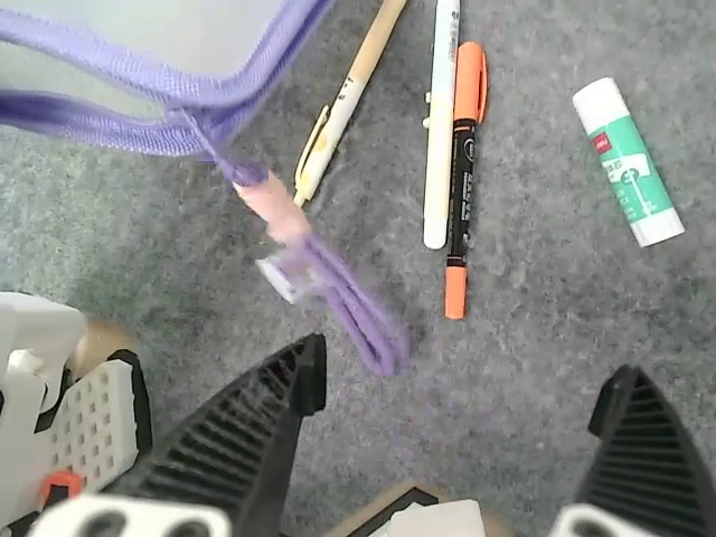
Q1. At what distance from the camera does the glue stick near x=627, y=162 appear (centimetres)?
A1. about 23.8 cm

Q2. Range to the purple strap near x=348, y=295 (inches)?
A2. about 10.5 in

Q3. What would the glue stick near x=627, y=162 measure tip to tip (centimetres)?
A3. about 8.4 cm

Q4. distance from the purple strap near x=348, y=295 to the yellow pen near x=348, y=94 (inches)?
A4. about 4.2 in

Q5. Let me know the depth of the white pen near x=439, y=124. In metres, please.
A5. about 0.259 m

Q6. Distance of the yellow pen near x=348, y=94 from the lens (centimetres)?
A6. about 27.0 cm

